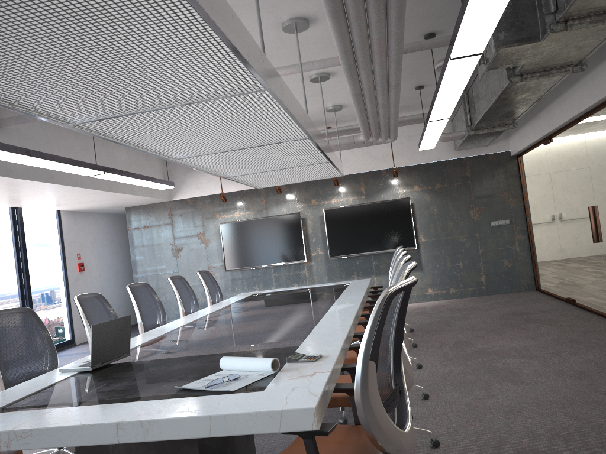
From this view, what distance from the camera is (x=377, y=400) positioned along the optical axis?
2.01 m

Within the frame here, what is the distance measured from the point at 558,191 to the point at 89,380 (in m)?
6.78

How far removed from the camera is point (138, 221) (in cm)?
1060

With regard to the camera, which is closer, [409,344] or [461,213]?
[409,344]

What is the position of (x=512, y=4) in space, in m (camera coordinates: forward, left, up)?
(4.10, -1.64, 1.74)

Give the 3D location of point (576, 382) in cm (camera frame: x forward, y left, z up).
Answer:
(413, -215, -123)

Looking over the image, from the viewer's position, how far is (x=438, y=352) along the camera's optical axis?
5.68m

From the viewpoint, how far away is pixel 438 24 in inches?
206

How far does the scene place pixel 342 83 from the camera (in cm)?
678

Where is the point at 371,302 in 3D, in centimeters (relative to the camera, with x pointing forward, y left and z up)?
(574, -75, -83)

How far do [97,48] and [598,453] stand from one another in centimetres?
330

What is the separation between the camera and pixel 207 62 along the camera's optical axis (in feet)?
8.56

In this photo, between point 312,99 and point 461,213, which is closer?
point 312,99

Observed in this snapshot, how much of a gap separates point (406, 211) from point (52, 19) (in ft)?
26.7

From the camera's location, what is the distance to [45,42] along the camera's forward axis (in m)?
2.16

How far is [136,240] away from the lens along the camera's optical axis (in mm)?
10601

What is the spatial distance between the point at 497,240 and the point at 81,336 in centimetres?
801

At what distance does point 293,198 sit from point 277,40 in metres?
5.13

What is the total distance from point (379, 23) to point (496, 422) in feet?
9.29

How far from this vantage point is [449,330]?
268 inches

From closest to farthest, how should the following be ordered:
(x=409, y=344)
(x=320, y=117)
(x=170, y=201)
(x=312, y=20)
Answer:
(x=312, y=20) < (x=409, y=344) < (x=320, y=117) < (x=170, y=201)

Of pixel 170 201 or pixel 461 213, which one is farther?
pixel 170 201

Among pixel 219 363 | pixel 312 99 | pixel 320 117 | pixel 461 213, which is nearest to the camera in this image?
pixel 219 363
